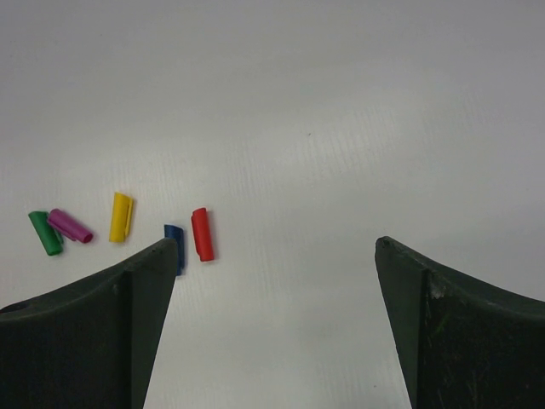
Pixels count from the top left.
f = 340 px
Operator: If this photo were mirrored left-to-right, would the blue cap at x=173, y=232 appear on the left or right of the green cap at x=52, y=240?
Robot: left
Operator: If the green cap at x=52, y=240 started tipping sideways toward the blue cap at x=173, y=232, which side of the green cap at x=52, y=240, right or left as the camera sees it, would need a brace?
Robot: right
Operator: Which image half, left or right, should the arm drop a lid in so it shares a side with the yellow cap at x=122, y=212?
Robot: left
